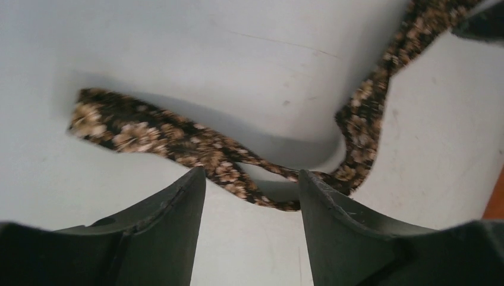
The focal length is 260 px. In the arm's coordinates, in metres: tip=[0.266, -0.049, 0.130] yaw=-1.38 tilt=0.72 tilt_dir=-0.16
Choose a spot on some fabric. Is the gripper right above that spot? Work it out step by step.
Fabric: at (119, 122)
Going straight down, the gripper lands at: (218, 138)
Error right in the image ≈ -0.083 m
Error up in the image ≈ 0.023 m
Image right, in the arm's axes = (cos(yaw), sin(yaw)) = (cos(-1.38), sin(-1.38)) = (0.190, -0.982)
Image up, in the arm's axes = (-sin(yaw), cos(yaw)) = (0.982, 0.190)
Move = error right * image right + error up * image up = -0.083 * (0.190, -0.982) + 0.023 * (0.982, 0.190) = (0.007, 0.086) m
New position = tip + move = (0.266, -0.049) + (0.007, 0.086) = (0.273, 0.037) m
Distance to move = sqrt(0.007^2 + 0.086^2) = 0.086 m
Lined up (within 0.02 m)? 0.086 >= 0.02, so no
